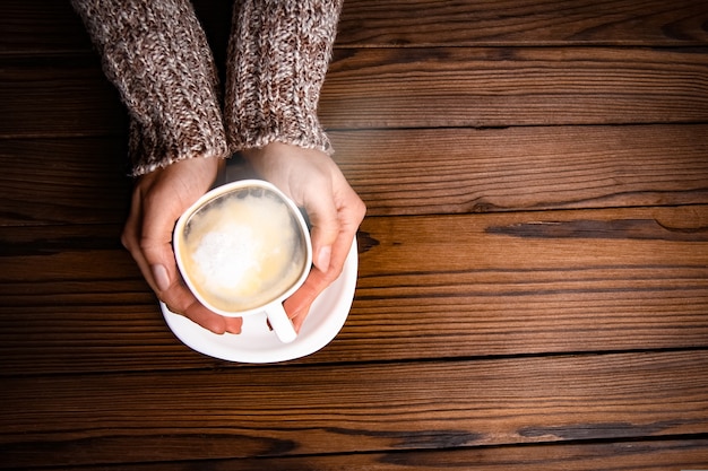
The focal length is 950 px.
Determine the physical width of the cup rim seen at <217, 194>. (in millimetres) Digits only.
94
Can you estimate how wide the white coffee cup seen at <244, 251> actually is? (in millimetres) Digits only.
91
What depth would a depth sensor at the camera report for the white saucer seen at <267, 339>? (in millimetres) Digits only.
760
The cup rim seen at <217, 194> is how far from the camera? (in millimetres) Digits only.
639
